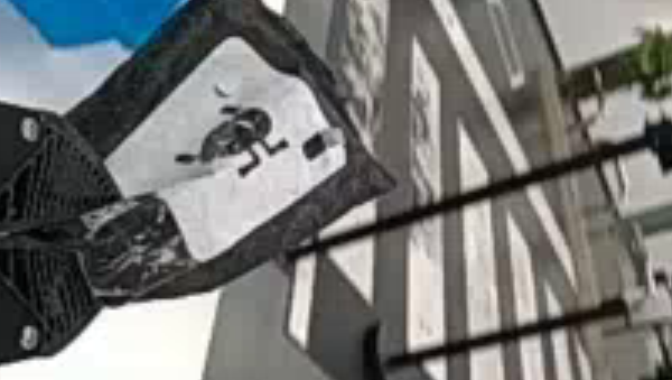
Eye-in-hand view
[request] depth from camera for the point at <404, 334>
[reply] The camera is 298.4 cm from the point at <404, 334>.
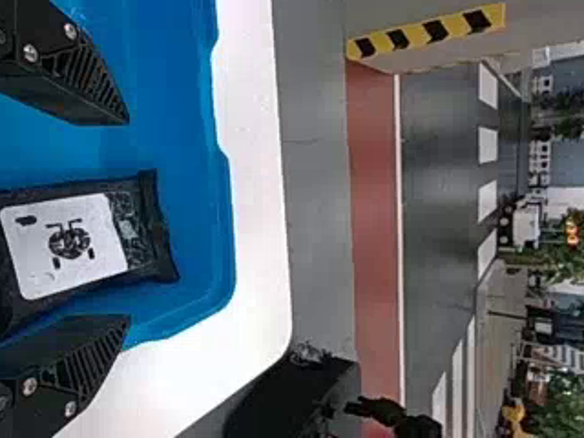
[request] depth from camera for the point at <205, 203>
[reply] The camera is 30.3 cm from the point at <205, 203>.
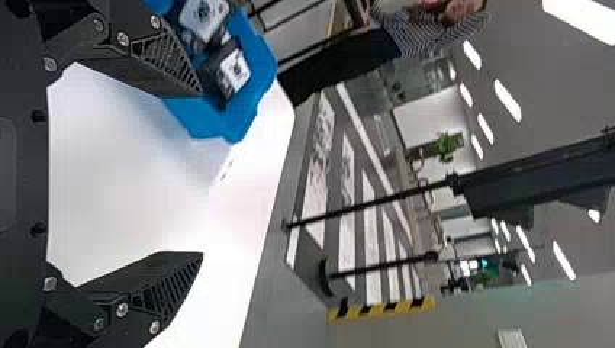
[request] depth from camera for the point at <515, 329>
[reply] The camera is 178.5 cm from the point at <515, 329>.
